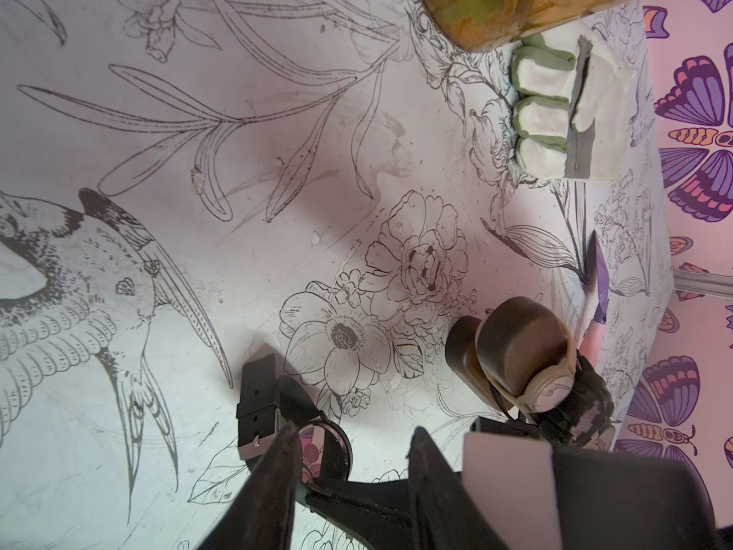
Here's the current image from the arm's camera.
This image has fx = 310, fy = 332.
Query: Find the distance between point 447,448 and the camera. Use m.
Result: approx. 0.305 m
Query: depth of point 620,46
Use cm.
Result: approx. 37.6 cm
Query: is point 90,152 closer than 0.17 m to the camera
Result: yes
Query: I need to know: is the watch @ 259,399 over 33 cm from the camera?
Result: no
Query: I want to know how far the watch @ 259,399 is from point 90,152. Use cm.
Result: approx. 12.3 cm
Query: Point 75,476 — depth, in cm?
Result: approx. 13.4 cm
